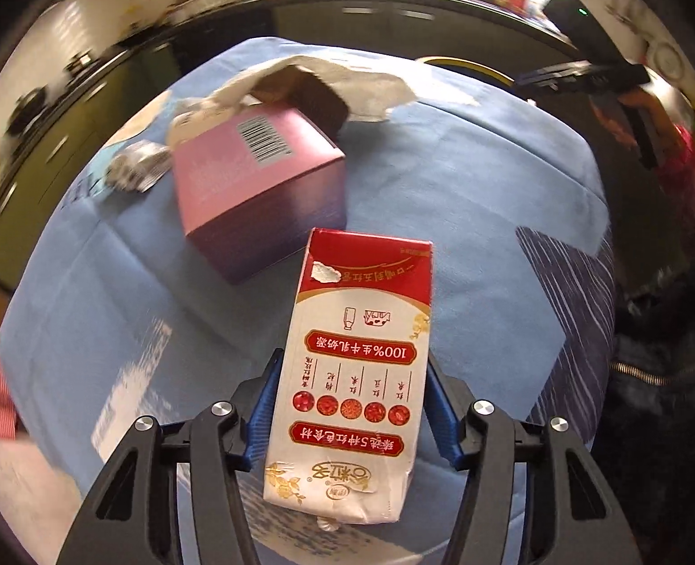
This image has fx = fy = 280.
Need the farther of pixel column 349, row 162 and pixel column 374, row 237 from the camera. Pixel column 349, row 162.
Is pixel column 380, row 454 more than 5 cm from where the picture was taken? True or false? True.
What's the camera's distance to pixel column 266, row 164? 11.0 cm.
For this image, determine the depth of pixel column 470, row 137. 19.6 cm.
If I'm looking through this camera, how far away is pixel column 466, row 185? 17.1 cm.
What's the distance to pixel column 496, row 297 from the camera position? 13.7 cm.
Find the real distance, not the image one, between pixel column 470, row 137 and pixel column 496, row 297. 14.7 cm.
